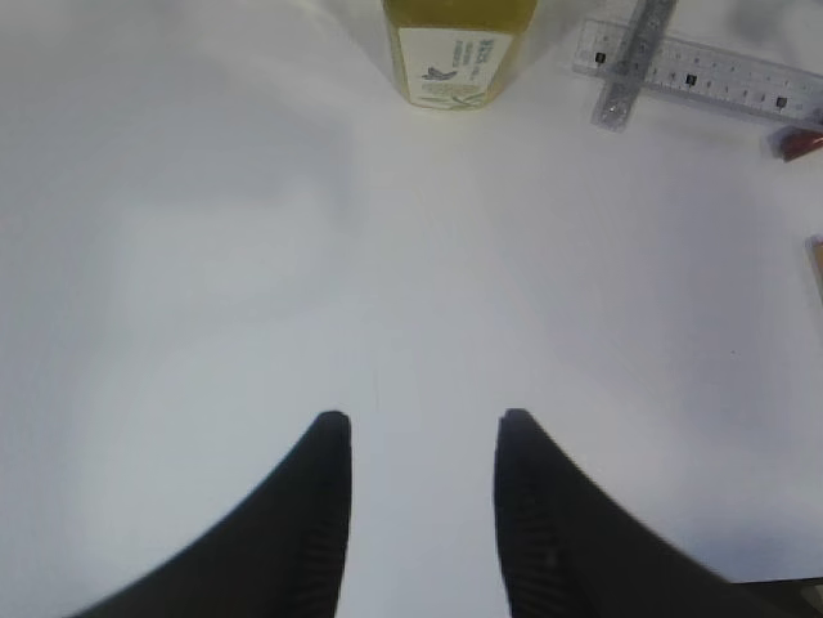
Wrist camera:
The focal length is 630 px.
What distance lies between the bottle at <459, 53> and the tips of the gripper? A rough figure will do.
around 191 mm
